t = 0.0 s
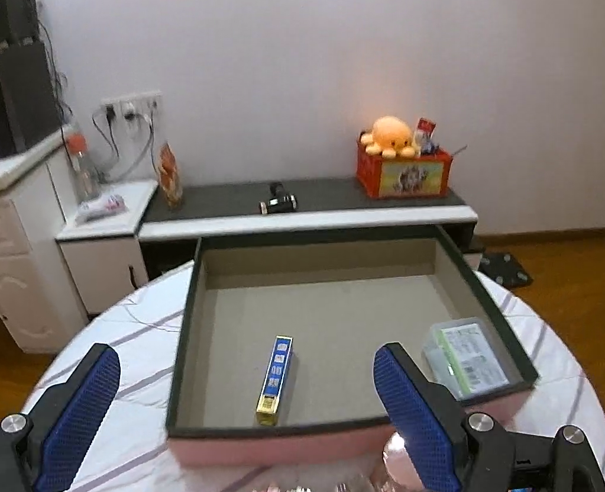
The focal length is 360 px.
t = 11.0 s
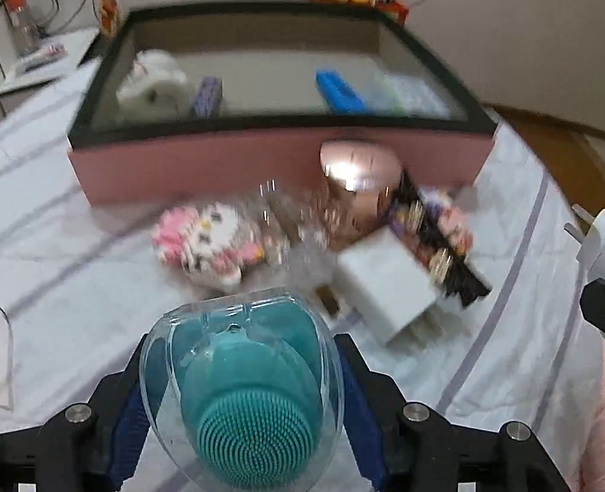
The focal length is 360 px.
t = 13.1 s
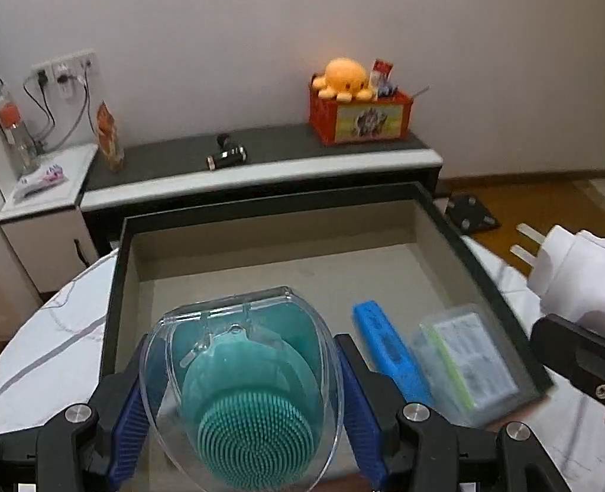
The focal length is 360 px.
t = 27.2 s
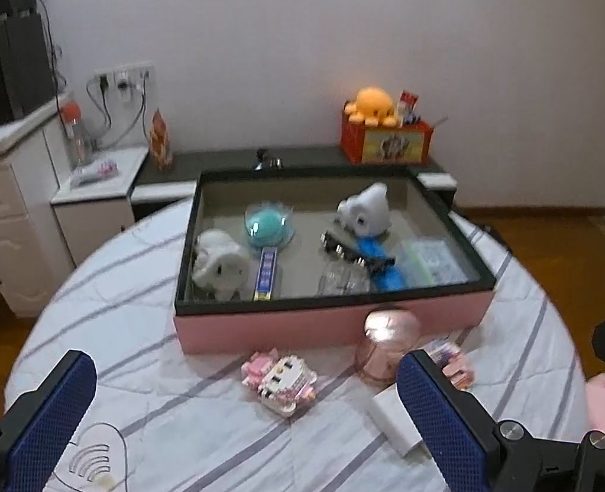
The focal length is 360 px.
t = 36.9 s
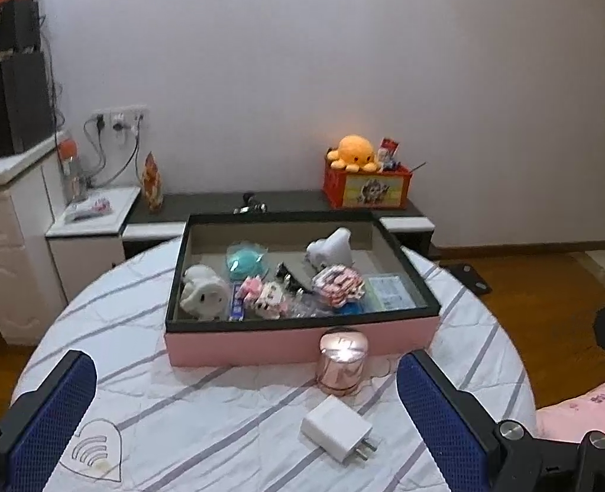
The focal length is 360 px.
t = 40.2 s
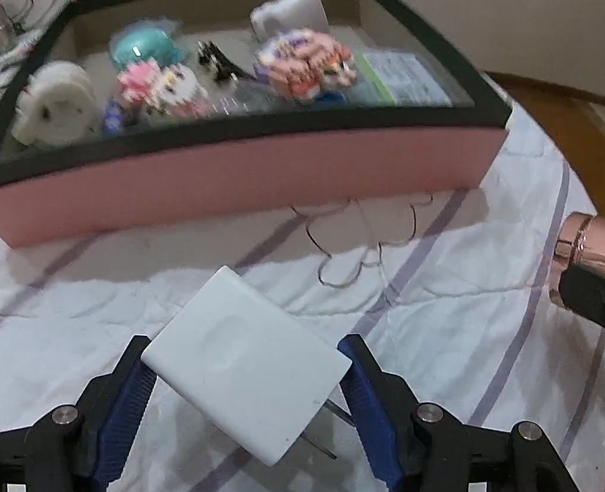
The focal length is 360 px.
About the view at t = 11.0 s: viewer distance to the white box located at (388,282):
0.184m
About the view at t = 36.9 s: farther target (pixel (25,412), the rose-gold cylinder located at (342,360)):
The rose-gold cylinder located at (342,360)
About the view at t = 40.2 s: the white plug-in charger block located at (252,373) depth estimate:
0.098m
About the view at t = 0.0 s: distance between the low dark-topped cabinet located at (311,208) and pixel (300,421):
1.006m
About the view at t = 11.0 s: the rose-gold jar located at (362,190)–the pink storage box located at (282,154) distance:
0.057m
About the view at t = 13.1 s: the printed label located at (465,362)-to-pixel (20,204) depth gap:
0.648m
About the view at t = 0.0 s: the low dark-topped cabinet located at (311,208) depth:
1.237m
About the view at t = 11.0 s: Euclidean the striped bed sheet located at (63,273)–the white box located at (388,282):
0.181m
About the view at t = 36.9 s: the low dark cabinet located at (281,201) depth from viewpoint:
1.491m
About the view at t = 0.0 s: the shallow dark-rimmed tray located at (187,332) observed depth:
0.291m
